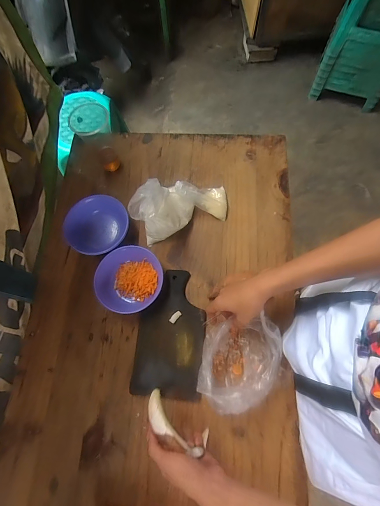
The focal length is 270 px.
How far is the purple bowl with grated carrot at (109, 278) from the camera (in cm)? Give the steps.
Endpoints: (93, 279), (163, 279)
True size ≈ 15.5 cm
Size in pixels = 163 − 93 = 70 px
Depth = focal length × true size ÷ size in pixels = 270 × 15.5 ÷ 70 = 59.8 cm
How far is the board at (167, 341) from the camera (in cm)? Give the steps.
Endpoints: (177, 270), (164, 397)
True size ≈ 27.0 cm
Size in pixels = √((177 − 164)² + (397 − 270)²) = 128 px
Depth = focal length × true size ÷ size in pixels = 270 × 27.0 ÷ 128 = 57.0 cm
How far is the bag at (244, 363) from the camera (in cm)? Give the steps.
Endpoints: (230, 317), (230, 415)
True size ≈ 19.0 cm
Size in pixels = 415 − 317 = 98 px
Depth = focal length × true size ÷ size in pixels = 270 × 19.0 ÷ 98 = 52.3 cm
